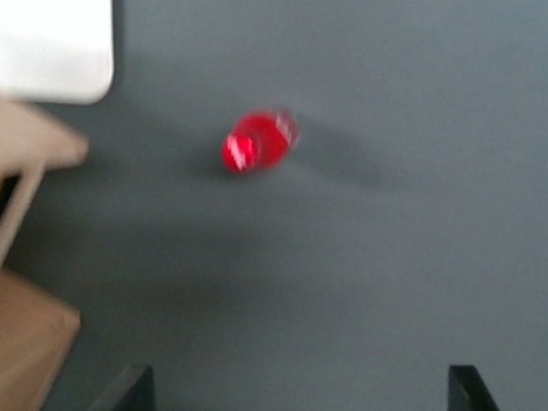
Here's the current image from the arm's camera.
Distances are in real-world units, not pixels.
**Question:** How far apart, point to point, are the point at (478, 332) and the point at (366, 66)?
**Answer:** 13.3 inches

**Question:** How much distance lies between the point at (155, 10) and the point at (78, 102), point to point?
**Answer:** 5.5 inches

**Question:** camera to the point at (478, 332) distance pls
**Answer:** 24.6 inches

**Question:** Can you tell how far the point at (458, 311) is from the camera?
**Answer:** 24.6 inches

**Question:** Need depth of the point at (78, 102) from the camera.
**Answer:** 25.4 inches

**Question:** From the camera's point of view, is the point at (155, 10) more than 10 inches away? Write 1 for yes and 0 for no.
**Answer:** 1

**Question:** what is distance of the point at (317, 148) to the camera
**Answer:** 23.9 inches

